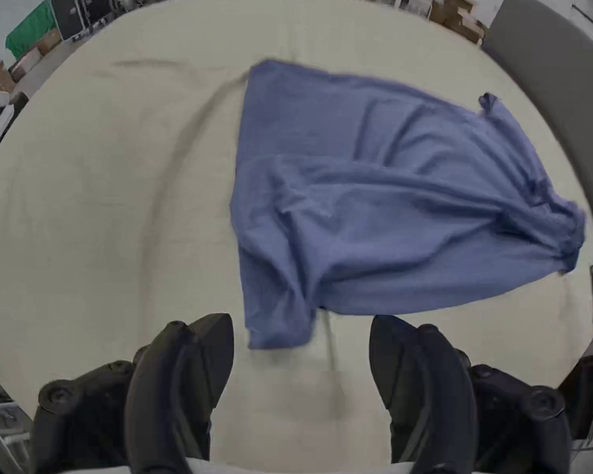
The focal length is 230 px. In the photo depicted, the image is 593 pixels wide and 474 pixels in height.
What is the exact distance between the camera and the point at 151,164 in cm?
20.8

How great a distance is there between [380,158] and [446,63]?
535mm

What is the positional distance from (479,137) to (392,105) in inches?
6.74

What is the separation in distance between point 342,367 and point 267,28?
60.8 cm

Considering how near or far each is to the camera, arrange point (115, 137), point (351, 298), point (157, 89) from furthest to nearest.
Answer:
point (157, 89)
point (115, 137)
point (351, 298)

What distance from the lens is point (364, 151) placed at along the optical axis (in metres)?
0.23

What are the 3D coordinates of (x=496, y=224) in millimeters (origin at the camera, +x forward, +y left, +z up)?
(213, -254, 10)

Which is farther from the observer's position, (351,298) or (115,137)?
(115,137)

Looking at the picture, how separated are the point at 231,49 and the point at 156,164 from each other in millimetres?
282

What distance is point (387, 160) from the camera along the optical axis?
0.23 metres

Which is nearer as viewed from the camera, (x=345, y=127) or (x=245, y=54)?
(x=345, y=127)

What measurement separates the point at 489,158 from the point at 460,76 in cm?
34.0

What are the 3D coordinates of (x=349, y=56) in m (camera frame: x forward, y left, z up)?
(0.323, -0.097, 0.336)

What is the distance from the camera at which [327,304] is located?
174 millimetres

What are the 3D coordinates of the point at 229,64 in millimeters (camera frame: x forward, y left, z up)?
(283, 111, 276)

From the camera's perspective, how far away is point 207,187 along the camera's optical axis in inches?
8.13

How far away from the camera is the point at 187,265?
18.2 cm

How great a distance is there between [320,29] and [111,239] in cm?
56.9

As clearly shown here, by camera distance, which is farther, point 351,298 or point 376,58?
point 376,58

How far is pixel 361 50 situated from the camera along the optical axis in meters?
0.34

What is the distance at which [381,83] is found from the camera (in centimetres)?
29.5

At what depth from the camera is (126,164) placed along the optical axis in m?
0.20

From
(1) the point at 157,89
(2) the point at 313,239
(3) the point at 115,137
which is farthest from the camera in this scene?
(1) the point at 157,89
